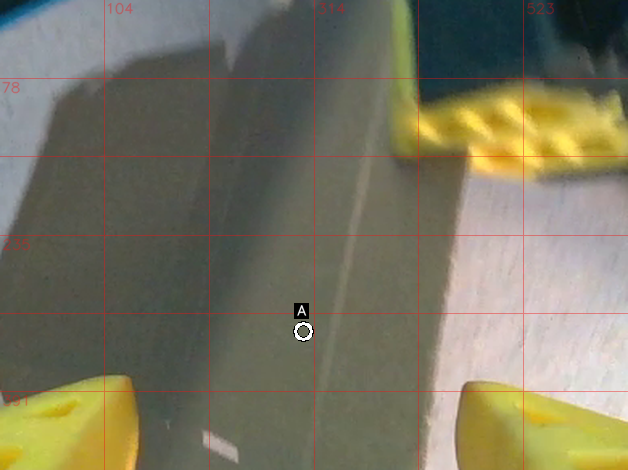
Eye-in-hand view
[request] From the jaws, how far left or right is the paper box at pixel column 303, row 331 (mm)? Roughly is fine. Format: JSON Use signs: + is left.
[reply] {"left_mm": -2}
